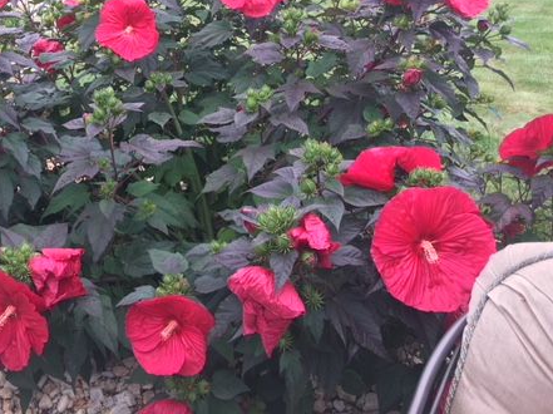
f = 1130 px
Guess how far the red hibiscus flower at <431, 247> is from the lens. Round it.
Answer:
I'd say 1.9 meters.
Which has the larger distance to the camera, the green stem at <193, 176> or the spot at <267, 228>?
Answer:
The more distant is the green stem at <193, 176>.
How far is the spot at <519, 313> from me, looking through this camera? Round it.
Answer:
1.7 meters or so.
